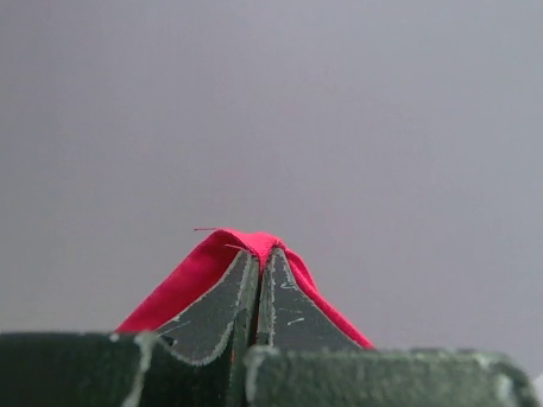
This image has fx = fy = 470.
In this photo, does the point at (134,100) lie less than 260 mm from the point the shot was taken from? no
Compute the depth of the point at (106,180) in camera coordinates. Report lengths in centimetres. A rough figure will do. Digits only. 67
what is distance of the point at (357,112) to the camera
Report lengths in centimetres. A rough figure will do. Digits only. 66
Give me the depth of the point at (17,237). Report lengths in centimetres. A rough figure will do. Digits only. 69
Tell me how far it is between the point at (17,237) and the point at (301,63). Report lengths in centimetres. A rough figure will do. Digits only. 48
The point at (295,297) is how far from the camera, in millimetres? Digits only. 100
